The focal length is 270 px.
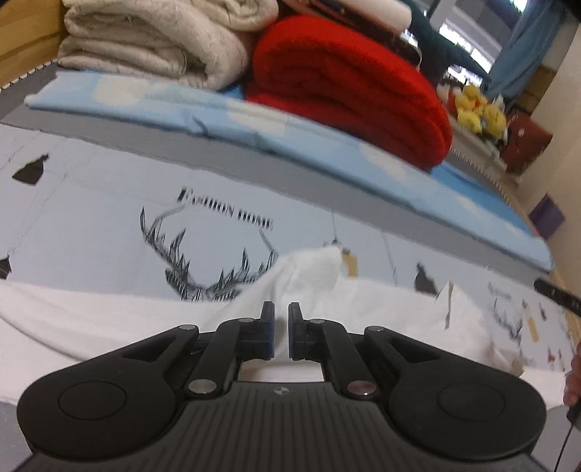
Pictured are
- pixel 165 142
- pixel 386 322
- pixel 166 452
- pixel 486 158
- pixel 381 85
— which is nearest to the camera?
pixel 166 452

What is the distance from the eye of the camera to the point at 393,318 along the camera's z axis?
0.312 m

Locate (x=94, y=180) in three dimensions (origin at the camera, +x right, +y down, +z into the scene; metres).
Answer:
(-0.244, -0.079, 0.278)

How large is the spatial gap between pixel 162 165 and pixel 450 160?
1062 millimetres

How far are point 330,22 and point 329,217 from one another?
19.12 inches

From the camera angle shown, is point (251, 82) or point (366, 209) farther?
point (251, 82)

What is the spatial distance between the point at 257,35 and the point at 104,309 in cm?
63.6

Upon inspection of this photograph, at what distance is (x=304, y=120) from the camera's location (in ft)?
1.755

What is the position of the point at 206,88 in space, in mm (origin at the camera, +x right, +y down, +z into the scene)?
(-161, -319, 480)

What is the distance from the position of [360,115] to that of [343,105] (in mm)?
46

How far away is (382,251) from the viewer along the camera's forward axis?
15.36 inches

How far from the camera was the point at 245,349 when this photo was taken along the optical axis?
3.79 inches

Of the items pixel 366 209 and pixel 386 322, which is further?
pixel 366 209

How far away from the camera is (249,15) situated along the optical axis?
43.2 cm

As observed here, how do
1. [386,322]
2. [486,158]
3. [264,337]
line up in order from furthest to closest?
[486,158], [386,322], [264,337]

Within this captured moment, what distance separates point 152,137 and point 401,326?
1.493ft

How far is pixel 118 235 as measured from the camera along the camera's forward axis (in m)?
0.249

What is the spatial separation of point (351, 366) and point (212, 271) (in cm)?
21.9

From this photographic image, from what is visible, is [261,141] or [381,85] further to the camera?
[381,85]

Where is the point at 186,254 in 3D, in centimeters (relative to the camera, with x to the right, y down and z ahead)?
(-10.2, 1.2, 26.8)

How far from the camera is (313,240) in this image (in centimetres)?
35.2

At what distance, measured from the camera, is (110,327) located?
191 mm

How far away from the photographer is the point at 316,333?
0.338 feet
